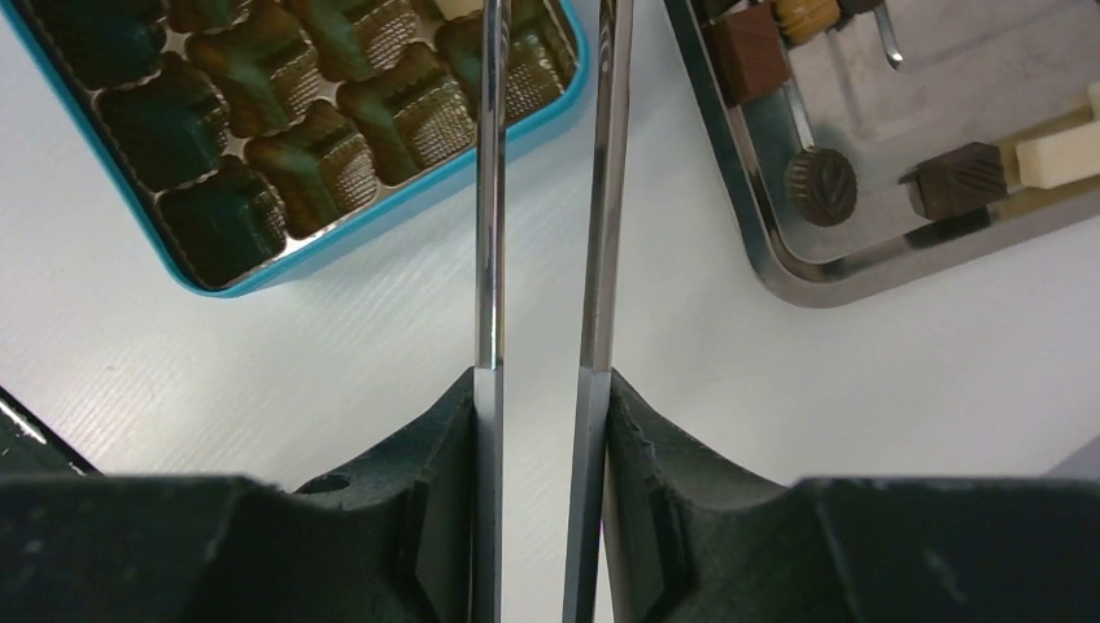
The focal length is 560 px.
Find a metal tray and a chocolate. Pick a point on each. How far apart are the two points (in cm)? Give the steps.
Metal tray: pixel (941, 74), depth ≈ 24.0 cm
Chocolate: pixel (960, 178), depth ≈ 23.3 cm
Offset across the image ≈ 4.7 cm
Depth offset = 24.0 - 23.3 = 0.7 cm
Straight-line distance = √(offset across the image² + depth offset²) = √(4.7² + 0.7²) = 4.8 cm
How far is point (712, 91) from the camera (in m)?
0.236
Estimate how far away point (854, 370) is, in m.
0.268
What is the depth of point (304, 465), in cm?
29.4
